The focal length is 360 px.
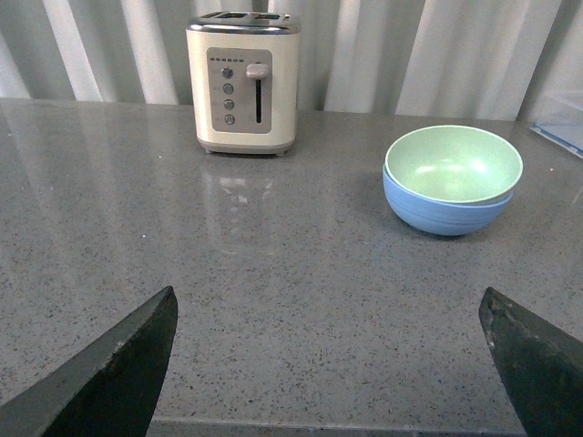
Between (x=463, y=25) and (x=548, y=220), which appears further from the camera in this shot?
(x=463, y=25)

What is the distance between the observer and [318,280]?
32.8 cm

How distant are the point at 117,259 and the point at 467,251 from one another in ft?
1.14

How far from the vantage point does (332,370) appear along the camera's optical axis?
252 millimetres

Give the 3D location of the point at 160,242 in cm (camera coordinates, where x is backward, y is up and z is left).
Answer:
(-36.8, -1.9, 13.2)

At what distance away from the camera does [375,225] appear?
16.04 inches

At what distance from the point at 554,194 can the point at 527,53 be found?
0.38 metres

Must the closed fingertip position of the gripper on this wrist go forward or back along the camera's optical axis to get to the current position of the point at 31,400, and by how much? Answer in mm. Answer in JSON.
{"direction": "back", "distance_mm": 41}

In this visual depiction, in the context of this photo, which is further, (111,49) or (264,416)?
(111,49)

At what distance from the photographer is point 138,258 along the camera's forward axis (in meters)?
0.35

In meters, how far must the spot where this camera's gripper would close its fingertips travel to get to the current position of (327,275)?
0.24

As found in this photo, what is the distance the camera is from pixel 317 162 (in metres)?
0.55

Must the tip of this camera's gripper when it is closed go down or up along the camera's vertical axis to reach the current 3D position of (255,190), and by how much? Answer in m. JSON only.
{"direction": "up", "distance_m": 0.064}

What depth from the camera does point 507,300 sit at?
0.09 meters

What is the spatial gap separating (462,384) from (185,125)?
23.91 inches

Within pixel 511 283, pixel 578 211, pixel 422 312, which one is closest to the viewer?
pixel 422 312

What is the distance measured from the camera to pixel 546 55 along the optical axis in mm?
724

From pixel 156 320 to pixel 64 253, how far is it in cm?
32.3

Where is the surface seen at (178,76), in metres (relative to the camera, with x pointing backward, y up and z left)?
(-0.759, 0.311, 0.238)

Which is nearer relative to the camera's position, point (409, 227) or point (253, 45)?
point (409, 227)

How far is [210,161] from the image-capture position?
53.9cm

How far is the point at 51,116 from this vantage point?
700 mm

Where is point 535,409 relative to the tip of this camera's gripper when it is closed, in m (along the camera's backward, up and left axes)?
(0.021, -0.020, -0.046)

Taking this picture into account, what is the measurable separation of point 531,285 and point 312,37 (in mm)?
595

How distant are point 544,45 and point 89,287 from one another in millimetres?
888

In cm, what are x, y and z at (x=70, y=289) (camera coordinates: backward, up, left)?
(-30.8, -5.6, 18.9)

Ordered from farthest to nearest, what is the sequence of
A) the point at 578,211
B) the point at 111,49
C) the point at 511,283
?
the point at 111,49, the point at 578,211, the point at 511,283
